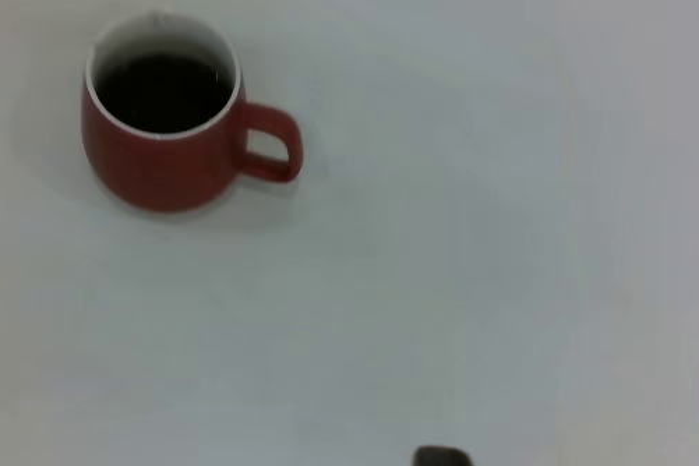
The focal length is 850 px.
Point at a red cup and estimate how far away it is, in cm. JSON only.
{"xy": [158, 172], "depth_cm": 45.5}
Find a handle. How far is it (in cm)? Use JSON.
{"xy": [264, 119], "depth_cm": 47.4}
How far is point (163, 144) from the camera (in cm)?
43.0
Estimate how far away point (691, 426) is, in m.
0.493
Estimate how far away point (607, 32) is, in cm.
60.5
